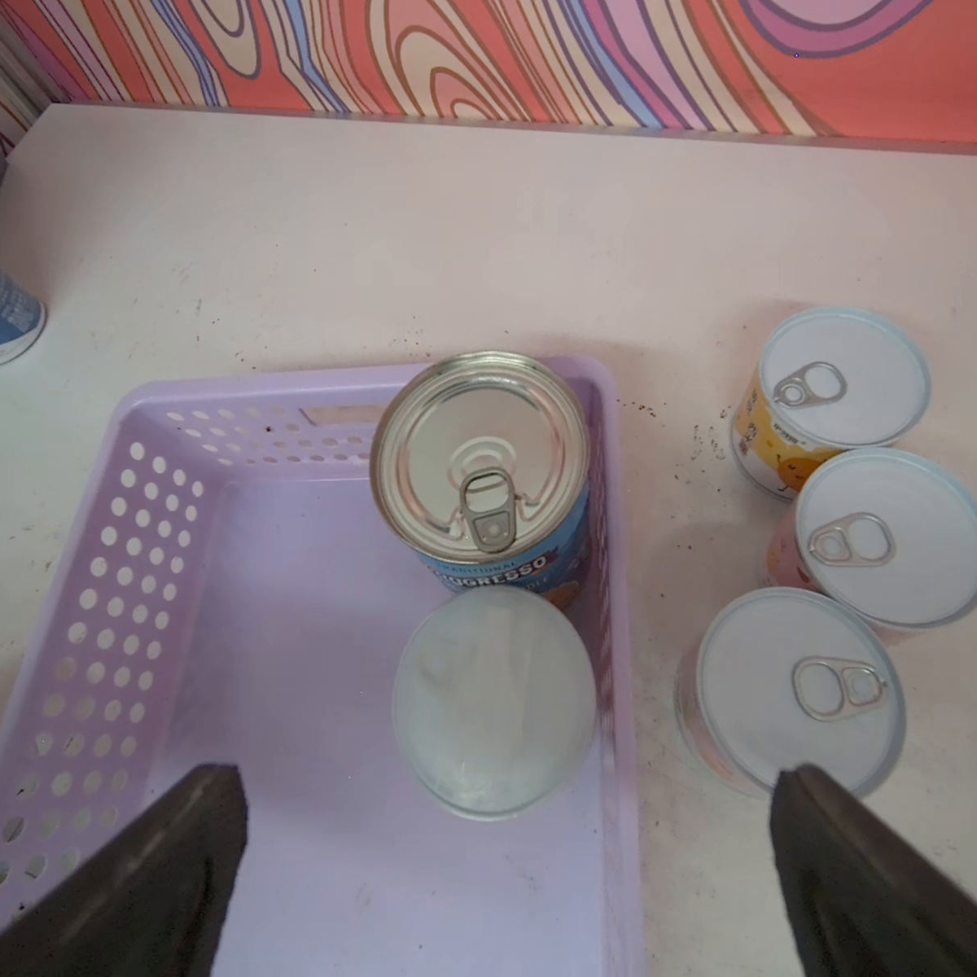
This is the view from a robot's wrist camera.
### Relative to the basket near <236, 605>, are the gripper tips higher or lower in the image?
lower

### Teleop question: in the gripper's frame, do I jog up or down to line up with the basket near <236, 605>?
down

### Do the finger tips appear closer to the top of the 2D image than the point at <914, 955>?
yes

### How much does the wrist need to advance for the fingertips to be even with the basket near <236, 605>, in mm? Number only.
195

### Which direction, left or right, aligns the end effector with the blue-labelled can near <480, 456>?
left

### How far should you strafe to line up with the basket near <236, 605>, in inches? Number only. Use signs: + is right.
-6.5

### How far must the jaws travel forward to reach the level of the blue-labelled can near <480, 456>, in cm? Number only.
13.6

